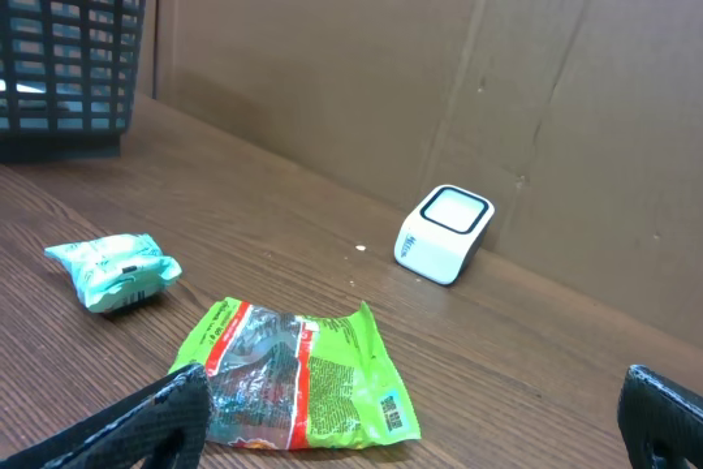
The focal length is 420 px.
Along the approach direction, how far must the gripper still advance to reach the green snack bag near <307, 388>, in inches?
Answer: Looks like 6 inches.
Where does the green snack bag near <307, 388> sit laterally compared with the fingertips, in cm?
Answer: It comes to 7 centimetres left.
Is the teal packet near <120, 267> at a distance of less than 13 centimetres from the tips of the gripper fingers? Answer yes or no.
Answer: no
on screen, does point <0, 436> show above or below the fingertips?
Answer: In the photo, point <0, 436> is below the fingertips.
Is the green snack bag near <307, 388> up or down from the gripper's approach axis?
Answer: It's down.
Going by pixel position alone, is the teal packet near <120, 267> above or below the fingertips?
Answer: In the shot, the teal packet near <120, 267> is above the fingertips.
